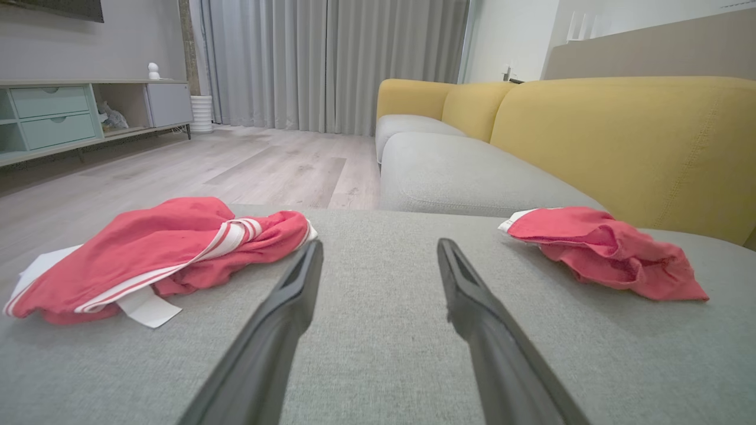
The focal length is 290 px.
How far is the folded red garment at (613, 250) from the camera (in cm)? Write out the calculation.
Physical size: about 6.0 cm
Edge pixels: (598, 283), (627, 224)
Size in the image = sqrt((627 - 598)^2 + (283 - 224)^2) = 66 px
Depth = focal length * physical size / size in the image = 290 * 6.0 / 66 = 26.4 cm
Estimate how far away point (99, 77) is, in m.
2.035
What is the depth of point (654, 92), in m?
0.708
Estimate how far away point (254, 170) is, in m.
1.923
